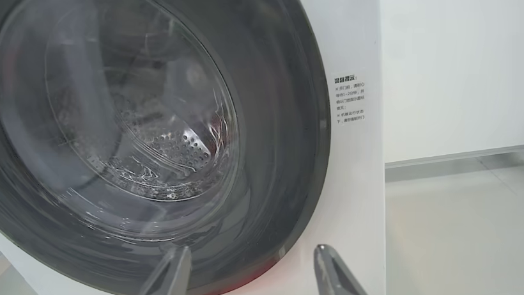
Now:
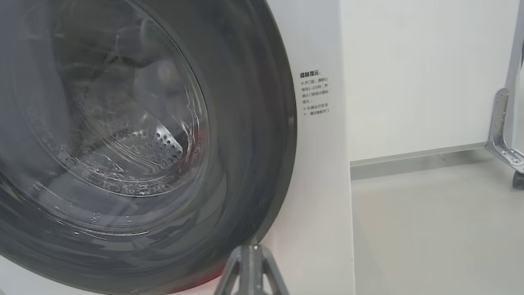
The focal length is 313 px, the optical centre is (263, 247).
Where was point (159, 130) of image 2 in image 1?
[186, 133]
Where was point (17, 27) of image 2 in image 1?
[50, 33]
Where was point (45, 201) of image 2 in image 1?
[77, 206]
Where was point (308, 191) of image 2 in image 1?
[339, 199]
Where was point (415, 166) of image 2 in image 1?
[449, 169]
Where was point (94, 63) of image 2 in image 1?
[125, 69]
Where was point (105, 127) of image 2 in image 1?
[134, 130]
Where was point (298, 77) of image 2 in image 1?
[333, 82]
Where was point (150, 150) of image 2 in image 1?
[177, 153]
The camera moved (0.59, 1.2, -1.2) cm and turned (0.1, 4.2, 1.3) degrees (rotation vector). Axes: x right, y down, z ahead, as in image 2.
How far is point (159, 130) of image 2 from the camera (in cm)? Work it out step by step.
In image 1: (186, 133)
Lens distortion: small
With the camera's turn undone = (186, 133) rotated by (-0.1, -4.2, -1.3) degrees = (159, 133)
Shift in y = 133 − 130 = 3 px, too small to triangulate
Depth by eye ≈ 42.3 cm
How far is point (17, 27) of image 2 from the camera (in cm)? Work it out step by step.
In image 1: (50, 33)
Lens distortion: too large to triangulate
Depth by eye ≈ 33.0 cm
